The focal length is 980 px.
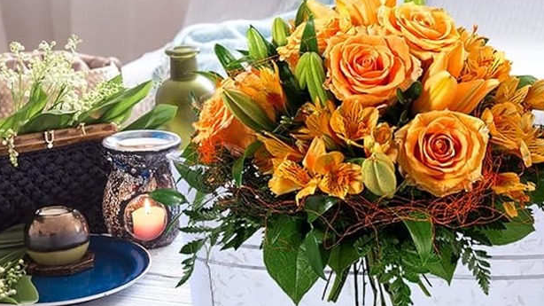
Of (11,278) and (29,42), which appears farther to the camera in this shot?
(29,42)

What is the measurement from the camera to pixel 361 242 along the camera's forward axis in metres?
0.82

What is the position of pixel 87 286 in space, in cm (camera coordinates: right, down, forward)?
(-21, 15, 109)

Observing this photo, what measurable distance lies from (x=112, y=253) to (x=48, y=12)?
8.43ft

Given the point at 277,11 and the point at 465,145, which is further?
the point at 277,11

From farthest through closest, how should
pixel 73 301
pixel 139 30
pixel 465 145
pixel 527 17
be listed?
1. pixel 139 30
2. pixel 527 17
3. pixel 73 301
4. pixel 465 145

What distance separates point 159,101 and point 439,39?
25.0 inches

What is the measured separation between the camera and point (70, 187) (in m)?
1.23

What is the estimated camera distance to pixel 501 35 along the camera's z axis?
262cm

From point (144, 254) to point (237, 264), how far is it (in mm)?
277

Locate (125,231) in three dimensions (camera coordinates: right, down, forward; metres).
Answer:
(-0.18, 0.10, 1.23)

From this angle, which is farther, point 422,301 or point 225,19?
point 225,19

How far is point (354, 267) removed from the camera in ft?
2.87

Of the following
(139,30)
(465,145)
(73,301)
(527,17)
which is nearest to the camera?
(465,145)

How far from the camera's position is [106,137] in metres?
1.24

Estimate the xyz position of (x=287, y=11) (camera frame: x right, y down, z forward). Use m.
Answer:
(0.04, -0.40, 2.75)

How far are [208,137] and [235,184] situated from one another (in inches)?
1.9

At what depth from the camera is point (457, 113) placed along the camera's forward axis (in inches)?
30.8

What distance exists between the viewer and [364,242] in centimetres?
83

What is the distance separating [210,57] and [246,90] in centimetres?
148

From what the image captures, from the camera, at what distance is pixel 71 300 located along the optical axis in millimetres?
1049

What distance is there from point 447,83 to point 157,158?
19.5 inches

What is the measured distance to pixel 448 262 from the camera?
0.85 metres
